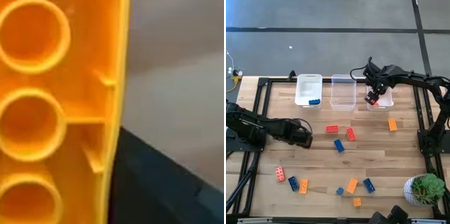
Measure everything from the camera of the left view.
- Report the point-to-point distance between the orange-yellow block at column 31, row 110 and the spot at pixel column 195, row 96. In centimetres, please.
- The spot at pixel column 195, row 96 lies at a distance from the orange-yellow block at column 31, row 110 of about 6.7cm.
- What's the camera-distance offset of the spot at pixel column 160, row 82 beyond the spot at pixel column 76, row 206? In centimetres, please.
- The depth offset of the spot at pixel column 160, row 82 relative to the spot at pixel column 76, row 206 is 4.3cm.
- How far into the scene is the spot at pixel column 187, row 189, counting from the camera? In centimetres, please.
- Measured from the camera, the spot at pixel column 187, row 189 is 8.2cm away.
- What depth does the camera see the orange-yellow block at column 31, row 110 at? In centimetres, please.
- The camera is separated from the orange-yellow block at column 31, row 110 by 9.2cm.
